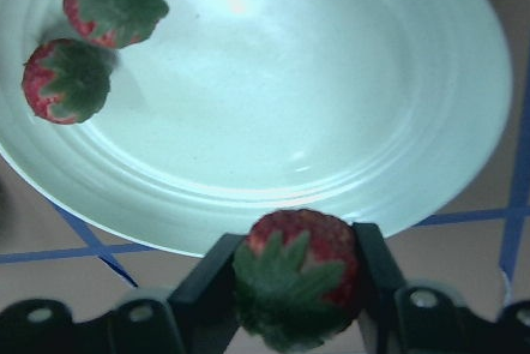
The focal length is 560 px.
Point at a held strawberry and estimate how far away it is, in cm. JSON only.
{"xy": [296, 291], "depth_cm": 12.1}
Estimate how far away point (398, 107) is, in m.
0.23
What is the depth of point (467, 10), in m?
0.18
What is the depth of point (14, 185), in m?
0.29
